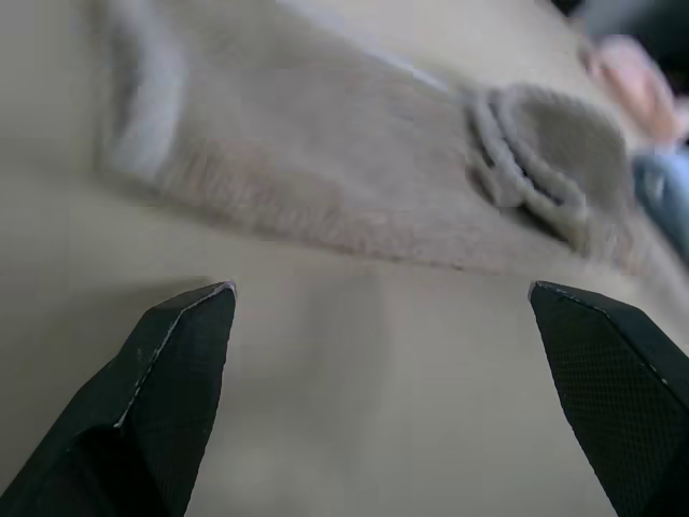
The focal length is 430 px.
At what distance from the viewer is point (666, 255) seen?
0.353m

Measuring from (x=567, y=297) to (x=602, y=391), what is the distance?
0.020 metres

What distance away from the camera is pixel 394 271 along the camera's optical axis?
14.1cm

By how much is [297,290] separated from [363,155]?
6.6 centimetres

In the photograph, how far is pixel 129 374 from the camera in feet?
0.199

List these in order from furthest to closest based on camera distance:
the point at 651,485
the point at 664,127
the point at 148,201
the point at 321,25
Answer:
the point at 664,127, the point at 321,25, the point at 148,201, the point at 651,485

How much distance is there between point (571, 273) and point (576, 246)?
0.053ft

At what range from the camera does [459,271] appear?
16.3 centimetres

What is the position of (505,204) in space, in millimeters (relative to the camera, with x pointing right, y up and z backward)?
(77, 27, -204)

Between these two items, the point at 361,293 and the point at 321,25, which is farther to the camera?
the point at 321,25

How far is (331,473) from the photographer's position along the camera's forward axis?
0.325 feet

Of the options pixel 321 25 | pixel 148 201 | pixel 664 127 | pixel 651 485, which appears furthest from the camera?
pixel 664 127

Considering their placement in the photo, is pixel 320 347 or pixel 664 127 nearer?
pixel 320 347

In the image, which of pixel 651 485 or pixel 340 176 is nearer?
pixel 651 485

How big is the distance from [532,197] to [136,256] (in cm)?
17.9

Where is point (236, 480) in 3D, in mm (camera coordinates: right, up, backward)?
(-22, -44, -84)

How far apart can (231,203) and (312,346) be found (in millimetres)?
43

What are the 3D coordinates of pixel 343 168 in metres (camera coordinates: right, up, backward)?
(0.000, 0.031, -0.146)

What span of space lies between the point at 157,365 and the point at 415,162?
0.468 feet

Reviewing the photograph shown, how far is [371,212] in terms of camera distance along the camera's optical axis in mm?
143

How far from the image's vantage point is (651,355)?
0.208 ft

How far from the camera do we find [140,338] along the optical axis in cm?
6.6

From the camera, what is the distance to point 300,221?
0.411 feet
